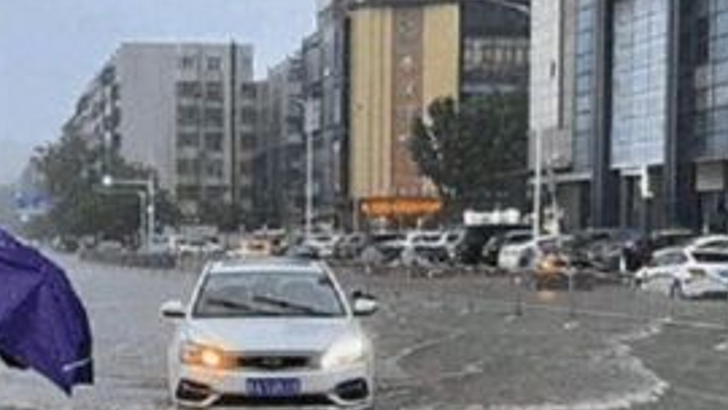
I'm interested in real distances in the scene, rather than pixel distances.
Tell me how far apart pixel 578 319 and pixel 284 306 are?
17537mm

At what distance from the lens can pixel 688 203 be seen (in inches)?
3080

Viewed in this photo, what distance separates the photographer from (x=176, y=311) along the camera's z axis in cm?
1539

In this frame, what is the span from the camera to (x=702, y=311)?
109 ft

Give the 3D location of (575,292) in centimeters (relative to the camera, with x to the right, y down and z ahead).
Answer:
(482, 202, 3887)

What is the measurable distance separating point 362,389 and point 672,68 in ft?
215

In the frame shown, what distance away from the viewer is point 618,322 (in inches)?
1244

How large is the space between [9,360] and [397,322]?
25.0 meters

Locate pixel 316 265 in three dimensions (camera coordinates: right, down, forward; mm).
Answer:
(-477, 612, 16820)

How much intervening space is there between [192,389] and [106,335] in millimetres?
12616

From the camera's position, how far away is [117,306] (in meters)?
37.9

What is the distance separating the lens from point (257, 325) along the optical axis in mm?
14820

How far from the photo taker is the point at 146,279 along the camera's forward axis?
6140 cm

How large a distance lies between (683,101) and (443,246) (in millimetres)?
15735

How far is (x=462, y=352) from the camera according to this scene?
77.7 feet

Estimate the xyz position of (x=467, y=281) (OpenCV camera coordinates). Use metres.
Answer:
(3.13, 2.35, 51.13)

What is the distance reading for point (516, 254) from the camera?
194ft
